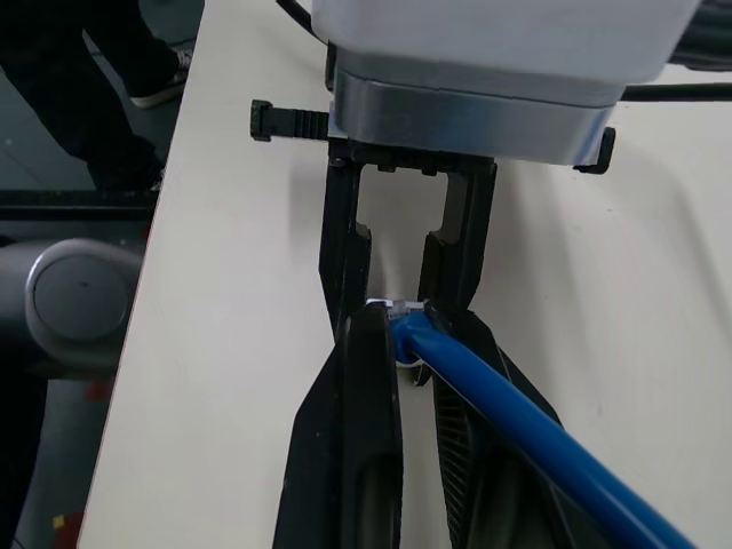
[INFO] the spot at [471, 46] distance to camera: 66mm
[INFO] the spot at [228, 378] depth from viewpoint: 165mm
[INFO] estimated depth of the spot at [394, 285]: 176mm
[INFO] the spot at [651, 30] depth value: 61mm
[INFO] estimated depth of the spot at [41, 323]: 272mm
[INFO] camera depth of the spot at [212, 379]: 165mm
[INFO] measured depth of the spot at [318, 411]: 66mm
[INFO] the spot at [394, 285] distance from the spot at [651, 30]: 124mm
